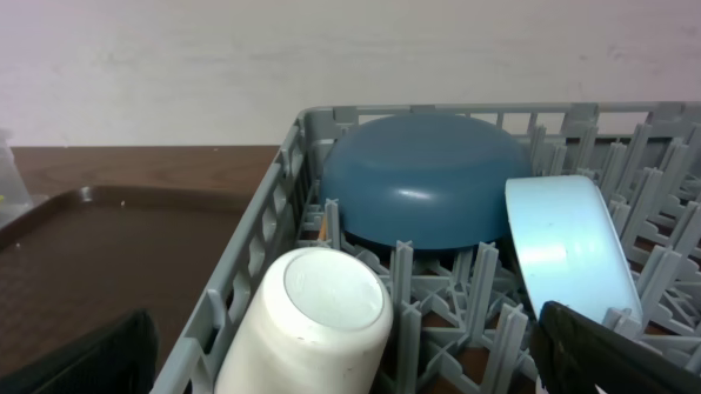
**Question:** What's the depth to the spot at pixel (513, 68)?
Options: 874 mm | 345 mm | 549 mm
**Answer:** 549 mm

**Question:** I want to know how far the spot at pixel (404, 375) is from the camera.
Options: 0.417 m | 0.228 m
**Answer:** 0.228 m

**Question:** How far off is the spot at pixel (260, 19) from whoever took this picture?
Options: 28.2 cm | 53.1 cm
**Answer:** 53.1 cm

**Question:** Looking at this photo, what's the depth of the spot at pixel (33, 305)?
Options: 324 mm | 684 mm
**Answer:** 324 mm

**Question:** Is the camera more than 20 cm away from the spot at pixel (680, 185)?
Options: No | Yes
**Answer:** Yes

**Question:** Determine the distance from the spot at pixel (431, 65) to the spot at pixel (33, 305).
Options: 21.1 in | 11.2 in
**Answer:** 21.1 in

